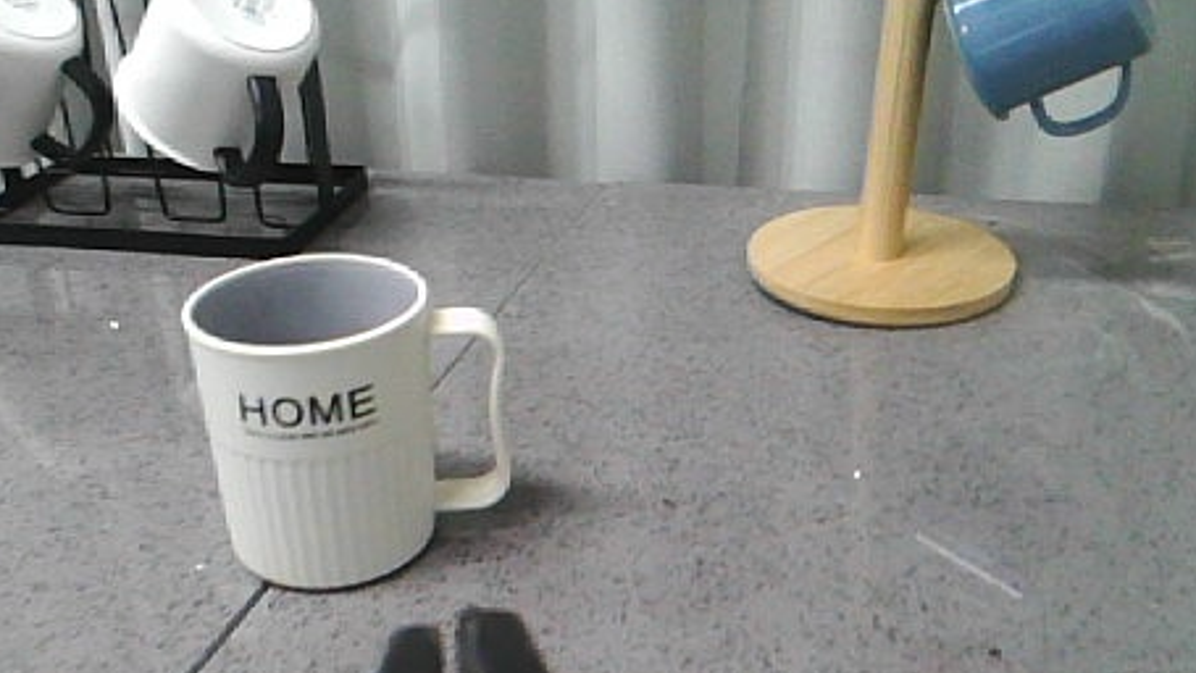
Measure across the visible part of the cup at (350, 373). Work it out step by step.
Physical span: about 11.5 cm
Opposite edges: (325, 256), (393, 570)
Span in the image = sqrt((393 - 325)^2 + (570 - 256)^2) = 321 px
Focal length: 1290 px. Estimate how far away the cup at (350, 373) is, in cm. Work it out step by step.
Distance from the camera = focal length * physical span / span in the image = 1290 * 11.5 / 321 = 46.2 cm
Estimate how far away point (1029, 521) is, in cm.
46.0
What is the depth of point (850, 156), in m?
0.78
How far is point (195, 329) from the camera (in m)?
0.42
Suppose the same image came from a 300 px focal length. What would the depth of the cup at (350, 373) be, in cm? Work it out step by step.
Distance from the camera = focal length * physical span / span in the image = 300 * 11.5 / 321 = 10.7 cm
